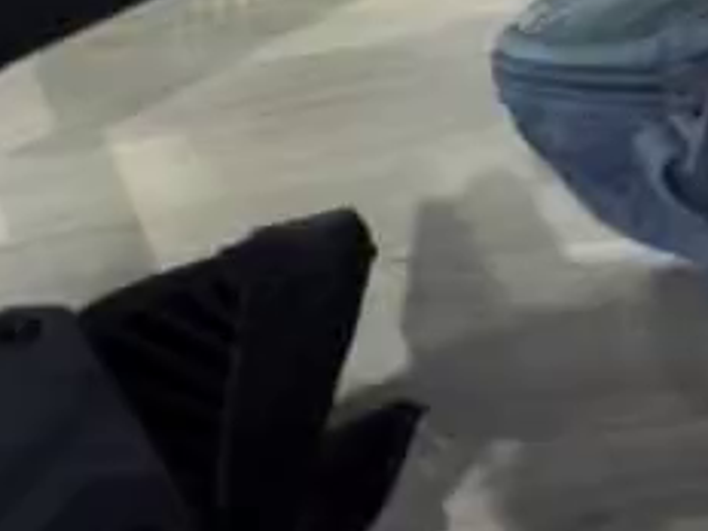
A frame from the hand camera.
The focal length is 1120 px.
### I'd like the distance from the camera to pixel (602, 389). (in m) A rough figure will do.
0.28

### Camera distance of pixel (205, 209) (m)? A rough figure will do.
0.33

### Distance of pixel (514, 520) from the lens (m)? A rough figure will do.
0.29

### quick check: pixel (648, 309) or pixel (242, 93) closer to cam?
pixel (648, 309)

